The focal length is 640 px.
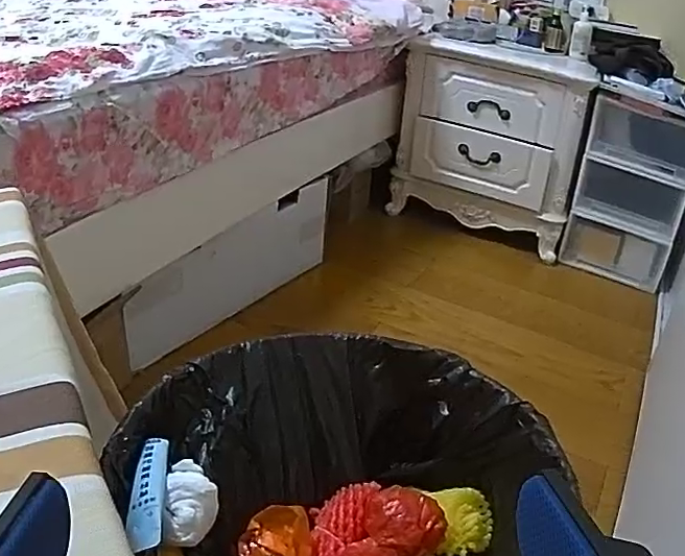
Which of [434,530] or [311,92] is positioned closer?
[434,530]

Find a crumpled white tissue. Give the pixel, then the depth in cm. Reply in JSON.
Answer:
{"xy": [188, 504], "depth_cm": 32.2}

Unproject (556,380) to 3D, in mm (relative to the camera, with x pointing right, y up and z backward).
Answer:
(470, -219, -1347)

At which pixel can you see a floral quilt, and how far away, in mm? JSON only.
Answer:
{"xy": [44, 86], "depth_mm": 808}

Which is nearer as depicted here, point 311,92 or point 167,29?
point 167,29

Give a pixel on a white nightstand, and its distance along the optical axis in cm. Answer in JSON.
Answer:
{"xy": [491, 127], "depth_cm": 171.5}

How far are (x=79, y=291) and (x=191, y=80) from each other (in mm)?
395

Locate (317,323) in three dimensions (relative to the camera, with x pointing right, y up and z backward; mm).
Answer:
(-55, -103, -1445)

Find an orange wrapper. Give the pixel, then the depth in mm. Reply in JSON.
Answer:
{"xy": [279, 540], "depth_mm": 362}

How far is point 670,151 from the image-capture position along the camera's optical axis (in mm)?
1567

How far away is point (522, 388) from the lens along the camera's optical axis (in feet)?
4.306

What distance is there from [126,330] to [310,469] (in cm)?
82.4

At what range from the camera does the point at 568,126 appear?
1623mm

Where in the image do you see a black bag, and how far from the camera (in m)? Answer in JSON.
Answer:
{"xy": [324, 357], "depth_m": 0.443}

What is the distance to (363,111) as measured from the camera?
1.656 m

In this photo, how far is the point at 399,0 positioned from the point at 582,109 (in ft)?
1.860

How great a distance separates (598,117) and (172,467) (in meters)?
1.603

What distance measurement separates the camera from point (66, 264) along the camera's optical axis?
2.981 feet

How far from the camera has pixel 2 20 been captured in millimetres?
1345

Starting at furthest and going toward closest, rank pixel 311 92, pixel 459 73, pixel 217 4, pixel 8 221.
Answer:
pixel 459 73 > pixel 217 4 > pixel 311 92 > pixel 8 221

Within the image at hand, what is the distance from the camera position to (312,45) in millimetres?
1323

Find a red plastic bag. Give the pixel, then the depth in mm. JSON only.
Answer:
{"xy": [383, 534], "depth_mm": 348}

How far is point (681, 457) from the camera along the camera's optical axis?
2.362 ft
